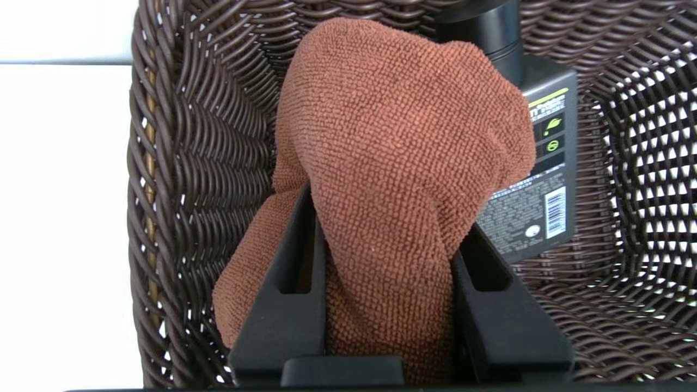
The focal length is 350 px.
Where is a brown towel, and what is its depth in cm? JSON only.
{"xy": [402, 163], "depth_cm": 7.3}
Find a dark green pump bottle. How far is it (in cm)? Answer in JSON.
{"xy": [538, 179], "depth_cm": 16.4}
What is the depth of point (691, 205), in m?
0.198
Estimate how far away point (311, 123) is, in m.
0.083
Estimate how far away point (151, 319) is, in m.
0.126
